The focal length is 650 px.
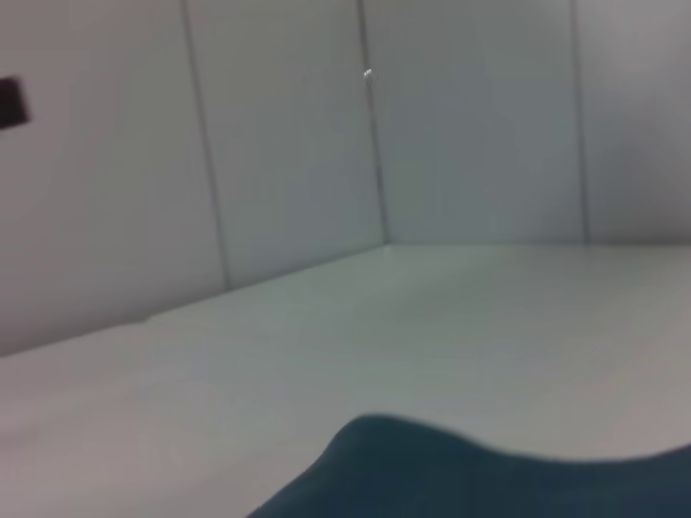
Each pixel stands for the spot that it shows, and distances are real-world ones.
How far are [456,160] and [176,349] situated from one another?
0.647 m

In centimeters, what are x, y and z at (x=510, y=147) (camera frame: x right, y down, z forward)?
(26.5, -19.0, 109.9)

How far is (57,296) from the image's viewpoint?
0.831 metres

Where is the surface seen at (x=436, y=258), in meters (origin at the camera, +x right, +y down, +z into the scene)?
(0.150, -0.004, 1.154)

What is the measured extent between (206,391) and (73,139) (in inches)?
17.57

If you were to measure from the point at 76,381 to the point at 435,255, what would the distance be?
2.347 feet

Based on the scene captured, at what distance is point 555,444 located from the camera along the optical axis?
0.385 metres

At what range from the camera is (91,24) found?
84.1cm

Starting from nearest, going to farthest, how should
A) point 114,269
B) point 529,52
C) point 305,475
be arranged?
point 305,475 < point 114,269 < point 529,52

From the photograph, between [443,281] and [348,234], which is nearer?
[443,281]

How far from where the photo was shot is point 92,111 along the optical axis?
0.849m

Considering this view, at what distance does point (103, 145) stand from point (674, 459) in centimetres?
75.8

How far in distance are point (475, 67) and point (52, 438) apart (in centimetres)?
88.2

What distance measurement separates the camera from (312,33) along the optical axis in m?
1.126

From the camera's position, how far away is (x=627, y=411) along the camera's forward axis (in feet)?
1.386

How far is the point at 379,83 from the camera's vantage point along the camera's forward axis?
1226 mm

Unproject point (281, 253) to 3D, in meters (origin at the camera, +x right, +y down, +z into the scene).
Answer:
(-0.119, -0.013, 1.102)

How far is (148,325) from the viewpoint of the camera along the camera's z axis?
85.7cm

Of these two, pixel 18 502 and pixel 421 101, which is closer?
pixel 18 502

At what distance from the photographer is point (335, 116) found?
117.9 centimetres

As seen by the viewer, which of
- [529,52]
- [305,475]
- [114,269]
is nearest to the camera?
[305,475]

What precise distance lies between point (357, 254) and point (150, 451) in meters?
0.829
